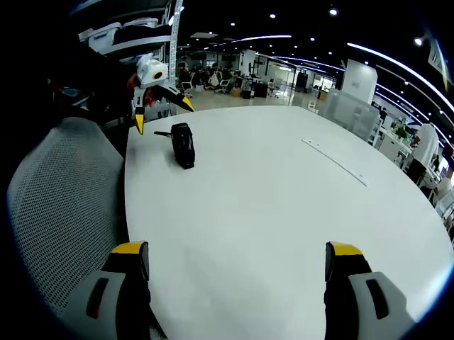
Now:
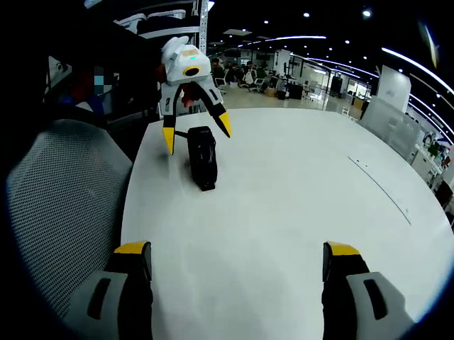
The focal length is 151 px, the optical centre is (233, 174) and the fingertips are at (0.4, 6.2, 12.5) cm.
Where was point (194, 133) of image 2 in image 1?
[175, 128]
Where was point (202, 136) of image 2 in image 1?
[182, 129]
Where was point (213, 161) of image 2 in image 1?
[191, 149]
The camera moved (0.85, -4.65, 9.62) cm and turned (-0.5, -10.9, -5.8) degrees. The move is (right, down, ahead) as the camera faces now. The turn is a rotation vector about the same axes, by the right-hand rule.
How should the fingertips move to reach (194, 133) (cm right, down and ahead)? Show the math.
Same point in image 1: (175, 128)
Lens distortion: too large to triangulate
Depth by eye ≈ 24.4 cm
Right of the camera ≈ -6.7 cm
Down from the camera ≈ -6.9 cm
Offset = (right, down, depth) - fingertips = (-6.7, -6.9, 24.4) - (0.4, 6.2, 12.5) = (-7.1, -13.1, 11.9) cm
If I closed now, would that point be between the fingertips? no
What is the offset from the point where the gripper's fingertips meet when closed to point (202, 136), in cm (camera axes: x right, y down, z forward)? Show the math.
Same point in image 1: (182, 129)
Lens distortion: too large to triangulate
Depth by eye ≈ 24.1 cm
Right of the camera ≈ -5.1 cm
Down from the camera ≈ -6.3 cm
Offset = (right, down, depth) - fingertips = (-5.1, -6.3, 24.1) - (0.4, 6.2, 12.5) = (-5.5, -12.5, 11.6) cm
If I closed now, would that point be between the fingertips? no
